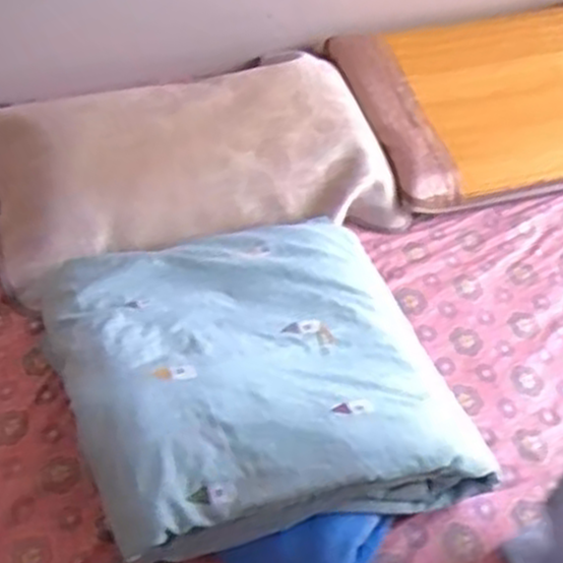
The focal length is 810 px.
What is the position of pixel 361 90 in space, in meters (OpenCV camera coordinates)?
(0.137, -0.327, 1.395)

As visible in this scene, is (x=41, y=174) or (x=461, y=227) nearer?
(x=41, y=174)

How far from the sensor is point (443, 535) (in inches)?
40.74

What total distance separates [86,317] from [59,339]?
0.045 metres

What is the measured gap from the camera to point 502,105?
145.1cm

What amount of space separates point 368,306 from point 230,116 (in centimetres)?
38.0

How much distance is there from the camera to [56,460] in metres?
1.032

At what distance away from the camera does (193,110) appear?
128.2cm

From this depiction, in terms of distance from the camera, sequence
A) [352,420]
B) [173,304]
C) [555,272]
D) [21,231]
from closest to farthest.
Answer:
[352,420]
[173,304]
[21,231]
[555,272]

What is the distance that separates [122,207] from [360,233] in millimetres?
393

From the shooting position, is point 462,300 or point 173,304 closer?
point 173,304

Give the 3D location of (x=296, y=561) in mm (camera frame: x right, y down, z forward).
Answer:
(16, 314, 934)

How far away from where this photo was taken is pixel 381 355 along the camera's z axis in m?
1.093

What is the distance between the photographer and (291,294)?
113.1cm

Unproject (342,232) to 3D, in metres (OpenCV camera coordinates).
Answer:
(0.096, -0.078, 1.291)

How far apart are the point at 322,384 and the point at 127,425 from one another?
0.844 ft

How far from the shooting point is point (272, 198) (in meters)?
1.275

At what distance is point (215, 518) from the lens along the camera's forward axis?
89.1 centimetres

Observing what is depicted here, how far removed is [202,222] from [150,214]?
0.272 feet

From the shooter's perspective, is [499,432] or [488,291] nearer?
[499,432]

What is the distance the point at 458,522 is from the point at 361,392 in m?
0.203

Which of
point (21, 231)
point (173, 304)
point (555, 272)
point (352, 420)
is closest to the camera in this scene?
point (352, 420)

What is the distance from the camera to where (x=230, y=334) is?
106.3 cm
